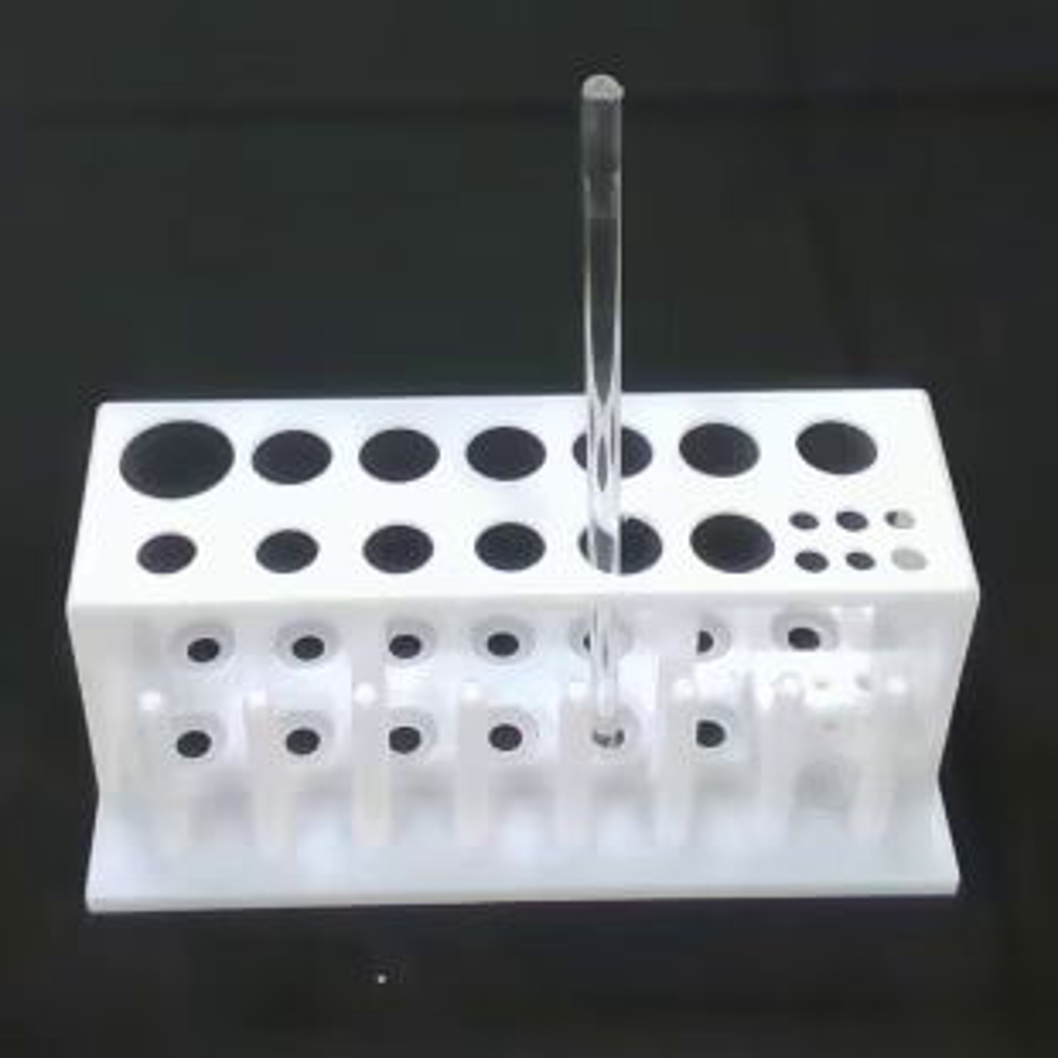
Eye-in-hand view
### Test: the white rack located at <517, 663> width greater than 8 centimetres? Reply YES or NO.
YES

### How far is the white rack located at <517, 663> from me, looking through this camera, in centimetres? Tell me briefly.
The camera sees the white rack located at <517, 663> at a depth of 54.0 centimetres.

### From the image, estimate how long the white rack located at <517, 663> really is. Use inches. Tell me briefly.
In real life, the white rack located at <517, 663> is about 9.0 inches long.

